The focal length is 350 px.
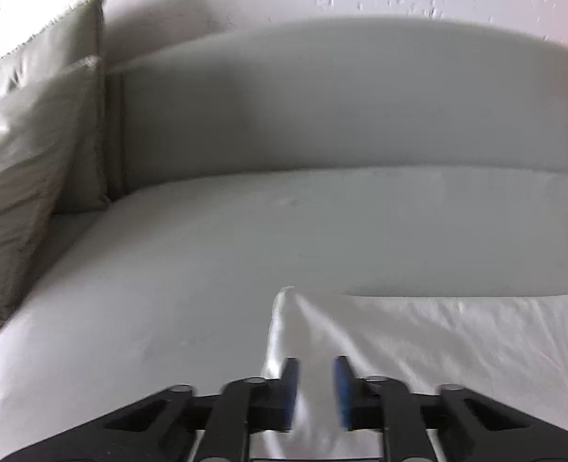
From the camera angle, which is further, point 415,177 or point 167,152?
point 167,152

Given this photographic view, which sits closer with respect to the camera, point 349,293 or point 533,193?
point 349,293

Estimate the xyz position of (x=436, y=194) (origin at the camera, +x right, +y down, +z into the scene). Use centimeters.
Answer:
(21.4, -5.6, 45.9)

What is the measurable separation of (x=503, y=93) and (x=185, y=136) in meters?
0.582

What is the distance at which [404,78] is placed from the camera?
0.516 metres

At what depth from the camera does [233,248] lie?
379 millimetres

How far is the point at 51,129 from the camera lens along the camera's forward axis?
44.5 cm

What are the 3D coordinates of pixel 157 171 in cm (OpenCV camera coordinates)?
(-24.6, -12.0, 64.4)

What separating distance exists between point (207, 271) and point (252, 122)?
0.352 meters

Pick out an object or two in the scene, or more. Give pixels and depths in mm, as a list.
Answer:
- white garment (479, 350): 230 mm
- grey sofa seat (222, 256): 367 mm

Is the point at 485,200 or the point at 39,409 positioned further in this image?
the point at 485,200

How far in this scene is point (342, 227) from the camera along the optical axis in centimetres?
40.2

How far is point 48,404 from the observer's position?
0.699 feet

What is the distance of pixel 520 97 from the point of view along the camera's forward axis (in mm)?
457

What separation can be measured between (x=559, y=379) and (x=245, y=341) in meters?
0.259

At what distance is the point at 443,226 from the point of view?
39.0cm

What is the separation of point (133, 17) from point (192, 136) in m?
0.397

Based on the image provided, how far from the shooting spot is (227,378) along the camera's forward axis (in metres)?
0.235
